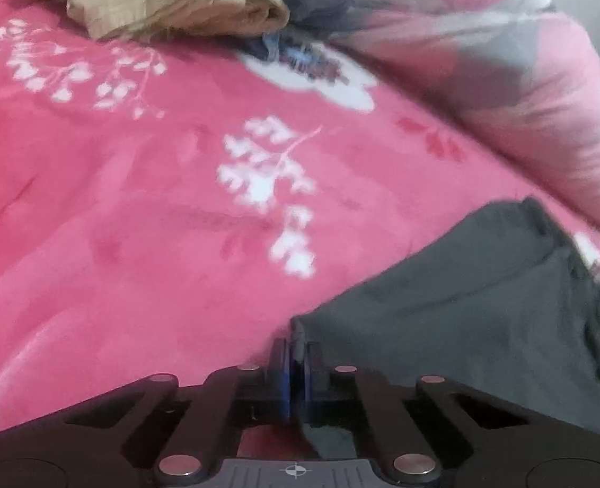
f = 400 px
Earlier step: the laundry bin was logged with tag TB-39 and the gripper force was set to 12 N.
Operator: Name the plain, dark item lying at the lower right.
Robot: a dark grey piece of cloth
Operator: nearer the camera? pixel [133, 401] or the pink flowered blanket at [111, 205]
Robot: Pixel [133, 401]
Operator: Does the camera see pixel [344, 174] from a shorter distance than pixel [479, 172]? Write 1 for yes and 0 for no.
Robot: 1
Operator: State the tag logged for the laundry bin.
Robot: The laundry bin was logged with tag TB-39.
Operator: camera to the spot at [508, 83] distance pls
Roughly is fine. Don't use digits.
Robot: Fifty-one centimetres
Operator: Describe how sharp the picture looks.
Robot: The picture is somewhat soft and blurry, with little fine detail in the fabrics.
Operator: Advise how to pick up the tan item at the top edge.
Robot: pinch a fold and lift gently
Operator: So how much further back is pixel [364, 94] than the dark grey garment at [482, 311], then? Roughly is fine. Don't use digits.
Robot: Twenty-five centimetres
